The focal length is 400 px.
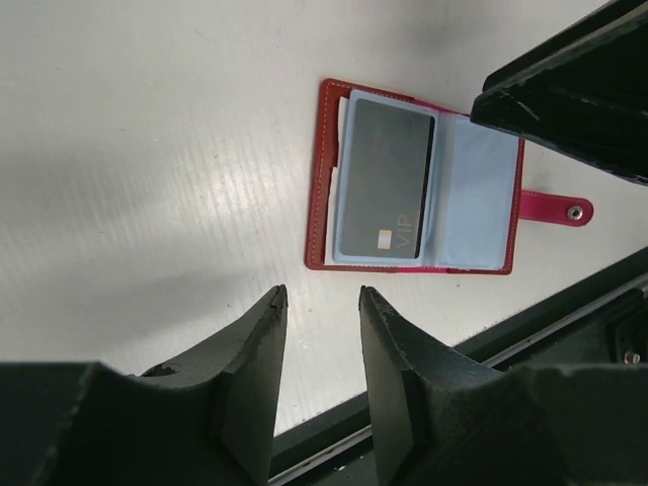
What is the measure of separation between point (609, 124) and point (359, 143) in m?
0.11

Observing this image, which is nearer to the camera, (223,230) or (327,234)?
(223,230)

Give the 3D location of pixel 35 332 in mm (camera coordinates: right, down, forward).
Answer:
(-123, 35, 166)

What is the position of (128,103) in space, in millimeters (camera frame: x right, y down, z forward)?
(-87, -64, 173)

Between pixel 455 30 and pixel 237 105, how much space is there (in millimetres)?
151

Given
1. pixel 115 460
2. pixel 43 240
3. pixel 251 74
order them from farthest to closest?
pixel 251 74 > pixel 43 240 > pixel 115 460

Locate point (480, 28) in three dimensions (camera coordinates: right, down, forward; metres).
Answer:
(0.100, -0.143, 0.255)

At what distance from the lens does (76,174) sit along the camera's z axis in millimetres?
167

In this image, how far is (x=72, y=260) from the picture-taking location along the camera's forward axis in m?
0.17

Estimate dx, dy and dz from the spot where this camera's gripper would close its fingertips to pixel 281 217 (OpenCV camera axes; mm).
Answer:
(-22, -34, 59)

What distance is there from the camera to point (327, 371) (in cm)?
23.2

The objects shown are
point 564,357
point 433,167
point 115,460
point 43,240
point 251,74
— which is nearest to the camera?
point 115,460

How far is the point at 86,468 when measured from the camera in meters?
0.04

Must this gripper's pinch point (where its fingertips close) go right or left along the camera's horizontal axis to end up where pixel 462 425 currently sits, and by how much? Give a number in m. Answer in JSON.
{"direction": "right", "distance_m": 0.019}

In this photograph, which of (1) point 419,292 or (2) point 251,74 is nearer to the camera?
(2) point 251,74

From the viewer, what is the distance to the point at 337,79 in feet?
0.70

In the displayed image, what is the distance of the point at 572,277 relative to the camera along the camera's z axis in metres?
0.33

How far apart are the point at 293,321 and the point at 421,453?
160mm

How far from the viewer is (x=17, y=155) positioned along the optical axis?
0.16 m

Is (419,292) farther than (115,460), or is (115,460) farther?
(419,292)

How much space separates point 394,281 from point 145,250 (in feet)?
0.47

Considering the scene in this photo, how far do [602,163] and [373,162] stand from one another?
10.8cm

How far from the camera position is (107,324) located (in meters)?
0.18

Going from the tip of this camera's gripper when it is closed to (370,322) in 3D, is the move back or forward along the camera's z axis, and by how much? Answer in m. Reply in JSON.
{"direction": "back", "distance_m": 0.027}

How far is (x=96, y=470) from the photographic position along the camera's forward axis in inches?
1.43

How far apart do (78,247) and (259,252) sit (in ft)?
0.27

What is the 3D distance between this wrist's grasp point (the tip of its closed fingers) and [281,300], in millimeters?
19
